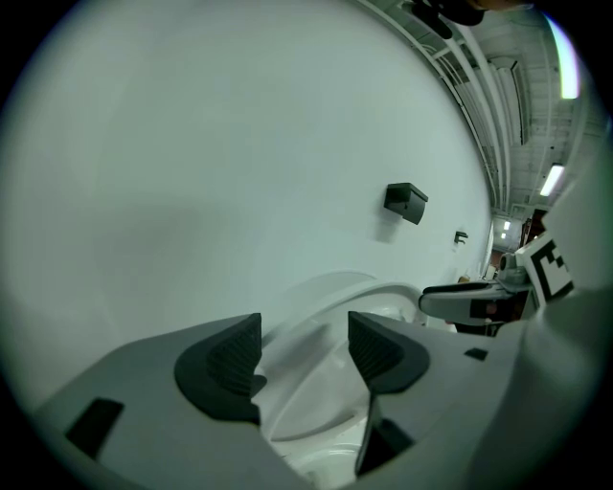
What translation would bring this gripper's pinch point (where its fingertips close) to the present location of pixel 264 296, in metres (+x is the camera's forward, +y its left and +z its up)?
(0.338, 0.139, -0.118)

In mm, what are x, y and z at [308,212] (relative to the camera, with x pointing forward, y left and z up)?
(439, -13, 97)

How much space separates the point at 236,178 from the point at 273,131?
17.5 cm

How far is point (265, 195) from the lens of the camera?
385mm

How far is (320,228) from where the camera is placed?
464 mm

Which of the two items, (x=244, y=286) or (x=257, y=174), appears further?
(x=244, y=286)

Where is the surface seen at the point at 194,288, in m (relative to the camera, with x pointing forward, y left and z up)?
(0.365, 0.333, -0.136)

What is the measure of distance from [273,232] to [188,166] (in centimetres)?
30.4

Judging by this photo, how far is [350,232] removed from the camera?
20.03 inches

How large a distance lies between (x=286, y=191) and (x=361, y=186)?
278 millimetres

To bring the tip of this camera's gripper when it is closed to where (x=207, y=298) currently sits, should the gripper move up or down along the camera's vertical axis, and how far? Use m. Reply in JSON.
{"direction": "down", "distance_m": 0.116}

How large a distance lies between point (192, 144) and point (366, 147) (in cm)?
56.8

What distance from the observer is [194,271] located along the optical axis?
357 mm

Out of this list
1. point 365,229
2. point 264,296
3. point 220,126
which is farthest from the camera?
point 365,229

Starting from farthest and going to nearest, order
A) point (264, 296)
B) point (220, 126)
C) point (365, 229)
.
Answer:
point (365, 229) → point (264, 296) → point (220, 126)

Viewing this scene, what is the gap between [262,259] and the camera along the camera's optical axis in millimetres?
422

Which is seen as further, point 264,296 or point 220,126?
point 264,296

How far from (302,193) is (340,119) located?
0.312 metres

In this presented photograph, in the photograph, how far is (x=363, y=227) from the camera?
526 millimetres

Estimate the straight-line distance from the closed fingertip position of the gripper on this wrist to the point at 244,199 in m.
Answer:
0.357

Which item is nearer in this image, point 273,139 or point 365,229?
point 273,139

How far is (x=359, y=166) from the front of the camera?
0.463 meters

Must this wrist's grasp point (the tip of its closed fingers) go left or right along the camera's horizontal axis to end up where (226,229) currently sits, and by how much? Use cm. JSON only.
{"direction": "left", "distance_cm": 22.3}

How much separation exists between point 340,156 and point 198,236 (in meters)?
0.502

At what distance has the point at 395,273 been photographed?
2.195 ft

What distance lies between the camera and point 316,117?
0.373 meters

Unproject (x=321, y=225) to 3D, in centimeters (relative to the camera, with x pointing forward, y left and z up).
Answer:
(46.4, -5.4, 6.1)
